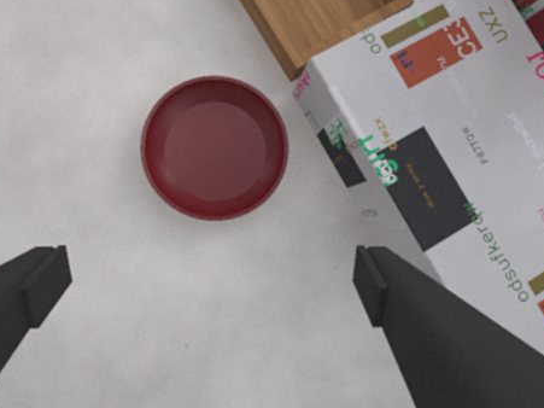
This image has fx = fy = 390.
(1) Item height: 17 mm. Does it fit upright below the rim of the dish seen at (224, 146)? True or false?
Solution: false
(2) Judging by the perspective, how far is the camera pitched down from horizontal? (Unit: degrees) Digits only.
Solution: 81
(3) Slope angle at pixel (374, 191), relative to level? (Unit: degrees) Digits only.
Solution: 90
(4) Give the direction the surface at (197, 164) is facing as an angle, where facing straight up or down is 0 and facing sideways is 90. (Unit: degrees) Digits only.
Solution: 0
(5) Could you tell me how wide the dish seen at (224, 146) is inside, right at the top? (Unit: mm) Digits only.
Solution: 73
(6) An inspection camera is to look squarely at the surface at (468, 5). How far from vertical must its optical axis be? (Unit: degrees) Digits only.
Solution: 0
